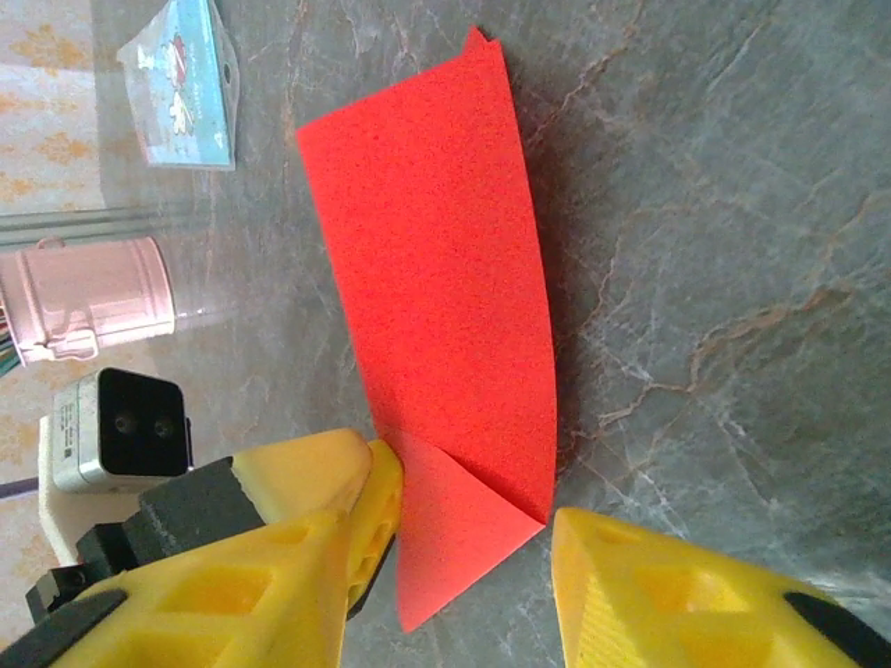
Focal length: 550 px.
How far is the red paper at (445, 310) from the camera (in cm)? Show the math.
Real span ≈ 13.0 cm
Endpoints: (398, 85), (499, 562)
Span in pixels = √((499 − 398)² + (562 − 85)²) = 488 px
Distance = focal length × real span ÷ span in pixels = 550 × 13.0 ÷ 488 = 14.7 cm
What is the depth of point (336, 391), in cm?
23.1
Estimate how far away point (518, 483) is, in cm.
14.0
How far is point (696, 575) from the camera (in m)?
0.070
